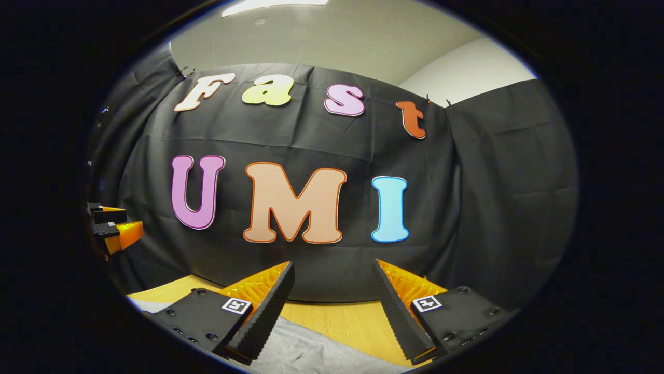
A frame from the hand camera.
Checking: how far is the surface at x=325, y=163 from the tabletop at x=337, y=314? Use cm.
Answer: Roughly 70.6 centimeters.
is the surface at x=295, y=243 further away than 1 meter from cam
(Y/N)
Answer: N.
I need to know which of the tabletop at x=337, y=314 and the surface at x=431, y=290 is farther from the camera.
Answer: The tabletop at x=337, y=314 lies farther out.
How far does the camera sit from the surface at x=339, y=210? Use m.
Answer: The surface at x=339, y=210 sits about 0.647 meters away.
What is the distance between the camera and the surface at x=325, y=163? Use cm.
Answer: The depth is 64.6 centimeters.
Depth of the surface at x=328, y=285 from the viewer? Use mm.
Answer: 586 millimeters or so.
